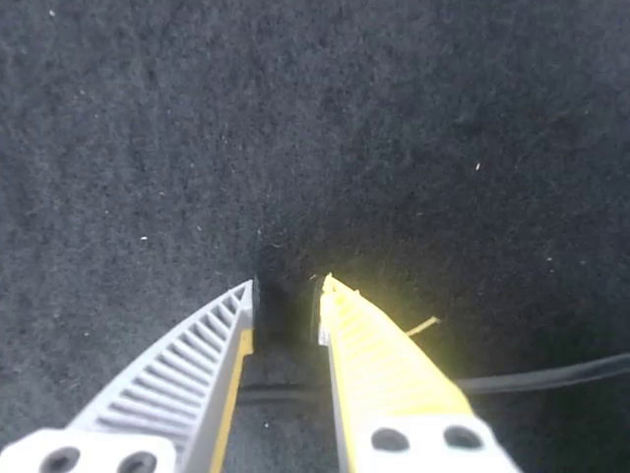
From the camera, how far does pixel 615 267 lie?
0.390ft

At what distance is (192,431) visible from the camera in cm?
7.9

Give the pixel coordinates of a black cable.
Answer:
(552, 374)

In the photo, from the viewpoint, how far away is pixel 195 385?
8.9 centimetres

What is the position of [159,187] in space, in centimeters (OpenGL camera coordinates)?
(-3.8, 1.1, -11.9)

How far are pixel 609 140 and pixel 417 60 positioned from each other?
5.4cm

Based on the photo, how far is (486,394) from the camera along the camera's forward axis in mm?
124

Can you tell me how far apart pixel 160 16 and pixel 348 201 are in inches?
2.64

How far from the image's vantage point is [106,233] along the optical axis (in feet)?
0.396

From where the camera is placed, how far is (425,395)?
79 millimetres

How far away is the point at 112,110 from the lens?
0.383 ft

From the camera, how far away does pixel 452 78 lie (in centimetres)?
11.4

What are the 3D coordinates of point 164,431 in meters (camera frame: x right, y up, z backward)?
(-0.024, -0.035, -0.078)

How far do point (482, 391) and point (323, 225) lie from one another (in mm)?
64

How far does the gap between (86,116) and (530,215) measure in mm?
119
